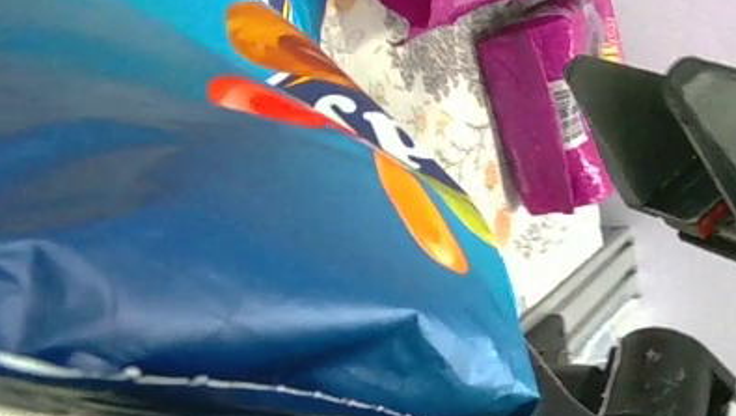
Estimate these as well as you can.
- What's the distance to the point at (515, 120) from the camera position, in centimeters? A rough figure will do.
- approx. 55 cm
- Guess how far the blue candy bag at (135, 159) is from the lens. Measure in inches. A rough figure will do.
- approx. 3 in
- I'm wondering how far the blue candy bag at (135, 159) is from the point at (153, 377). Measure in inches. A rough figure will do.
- approx. 1 in
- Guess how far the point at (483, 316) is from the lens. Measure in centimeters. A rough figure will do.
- approx. 10 cm
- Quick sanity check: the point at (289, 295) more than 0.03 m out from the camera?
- yes
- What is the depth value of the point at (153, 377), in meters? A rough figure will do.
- approx. 0.07 m
